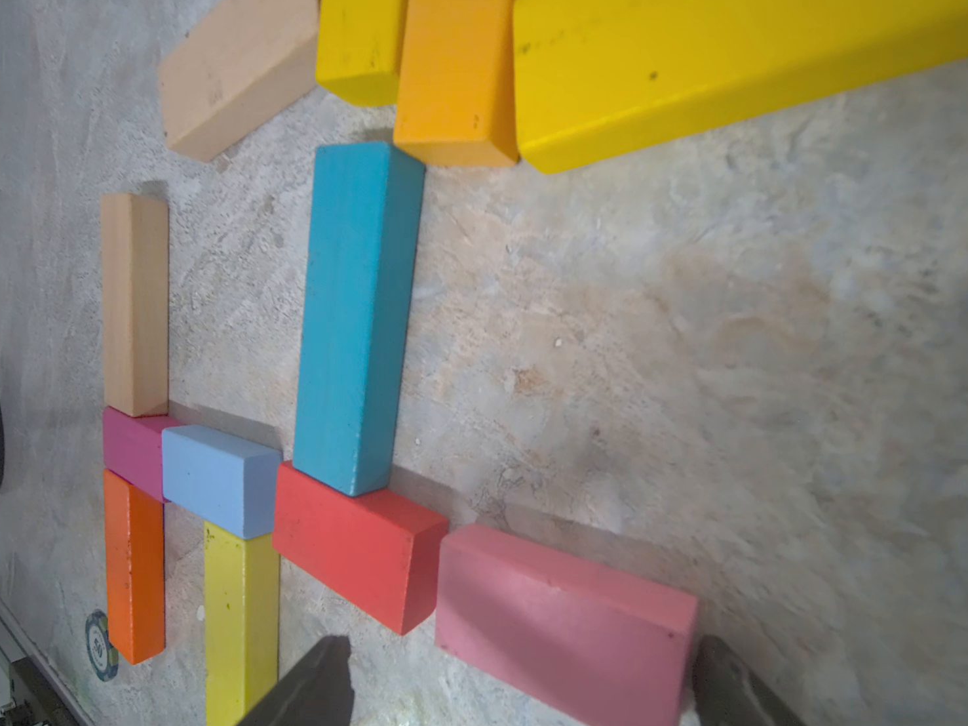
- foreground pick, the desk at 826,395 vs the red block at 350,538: The desk
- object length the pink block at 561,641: 0.060 m
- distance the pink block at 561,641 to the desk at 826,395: 0.071 m
